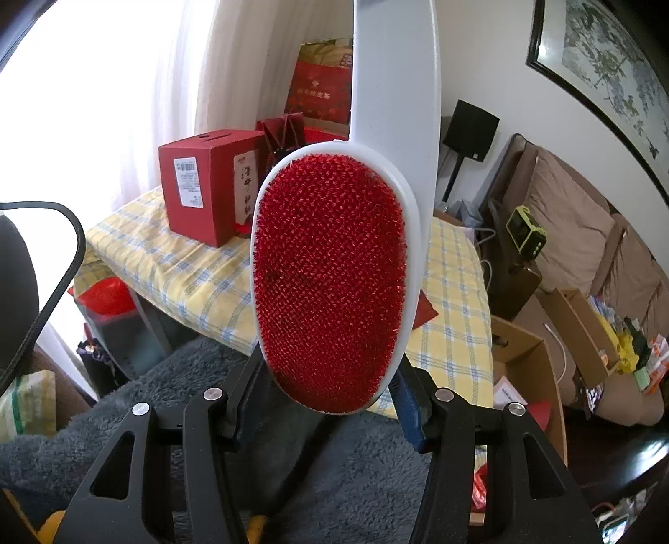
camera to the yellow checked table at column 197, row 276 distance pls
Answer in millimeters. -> approx. 243mm
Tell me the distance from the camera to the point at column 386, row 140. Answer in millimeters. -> approx. 61mm
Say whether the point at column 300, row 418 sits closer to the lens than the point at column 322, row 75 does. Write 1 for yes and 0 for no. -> 1
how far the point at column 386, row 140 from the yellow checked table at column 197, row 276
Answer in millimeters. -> approx. 240mm
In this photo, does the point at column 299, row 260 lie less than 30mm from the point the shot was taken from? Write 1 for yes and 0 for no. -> 0
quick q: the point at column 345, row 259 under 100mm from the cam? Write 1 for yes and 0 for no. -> 1
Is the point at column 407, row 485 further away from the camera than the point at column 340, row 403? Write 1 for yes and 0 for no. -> 1
